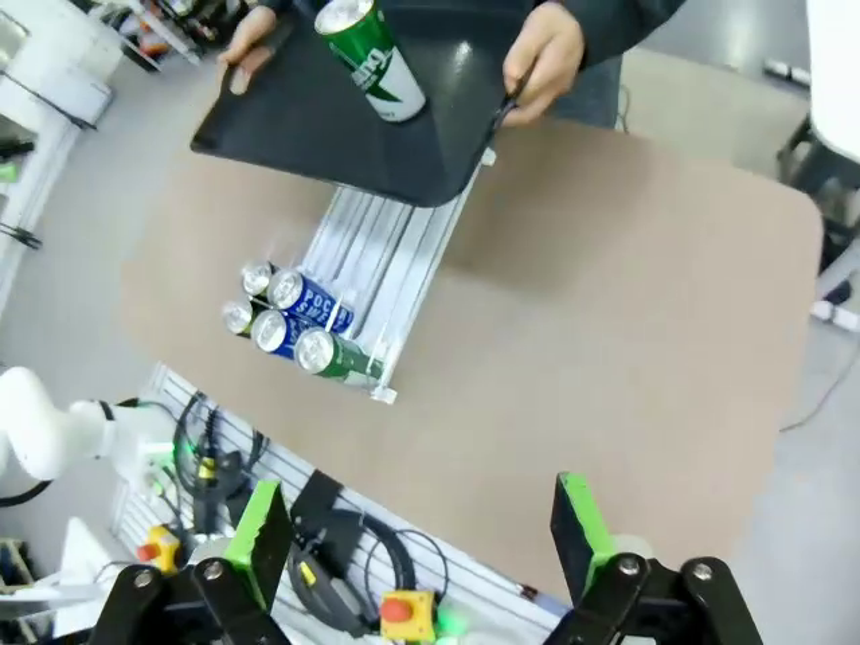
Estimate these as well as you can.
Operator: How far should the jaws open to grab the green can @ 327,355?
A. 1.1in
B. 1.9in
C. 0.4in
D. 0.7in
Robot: B. 1.9in
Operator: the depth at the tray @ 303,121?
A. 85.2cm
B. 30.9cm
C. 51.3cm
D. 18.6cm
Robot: C. 51.3cm
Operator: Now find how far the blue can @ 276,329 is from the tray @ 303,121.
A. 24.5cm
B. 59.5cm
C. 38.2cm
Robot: A. 24.5cm
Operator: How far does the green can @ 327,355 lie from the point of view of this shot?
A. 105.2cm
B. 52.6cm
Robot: B. 52.6cm
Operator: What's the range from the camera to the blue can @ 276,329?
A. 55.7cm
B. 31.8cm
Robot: A. 55.7cm
